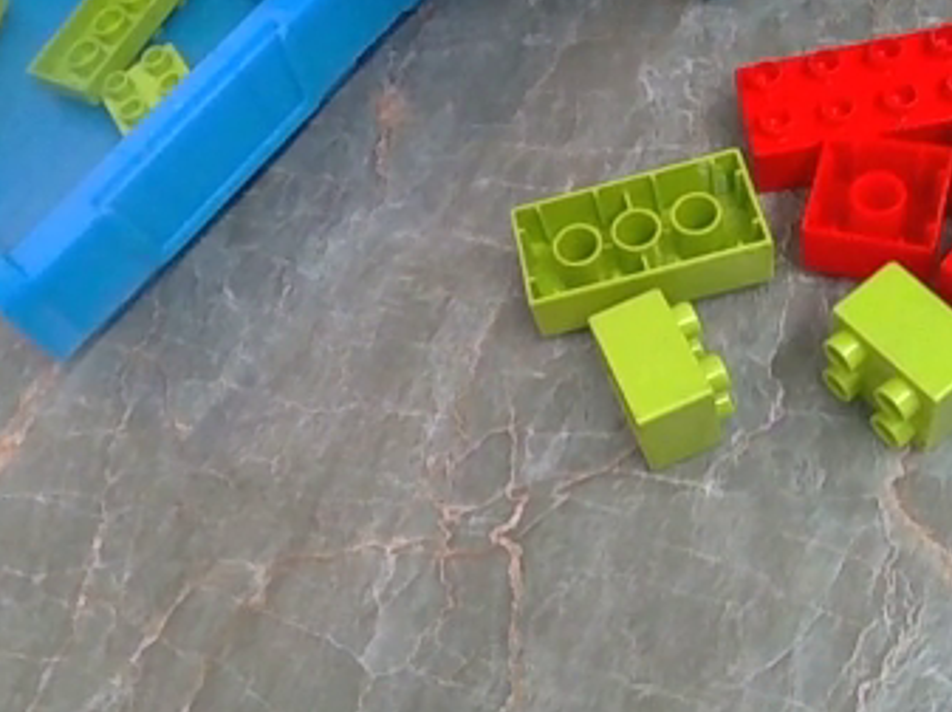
Operator: hand lined up w/ the yellow-green plastic brick at [673, 388] to within 4 centimeters?
Robot: no
Operator: Are the gripper and the green lego at [679, 227] aligned to within 3.9 centimeters?
Robot: no
Operator: The green lego at [679, 227] — depth? (in cm) Round it. Use a full sentence.
Robot: The image puts the green lego at [679, 227] at a depth of 29 centimeters.
Operator: What left-right shift would put the TCP in line with the green brick at [905, 354]? (in cm) Round it. Use a full sentence.
Robot: The side offset from the fingertips to the green brick at [905, 354] works out to 10 centimeters right.
Operator: What distance is the yellow-green plastic brick at [673, 388] from the camera at? (in cm) Round it. Use a full sentence.
Robot: The distance from the camera to the yellow-green plastic brick at [673, 388] is 26 centimeters.
Operator: Tool tip moves 7.3 centimeters along its heading. Still short of the green brick at [905, 354] afterwards?
Robot: yes
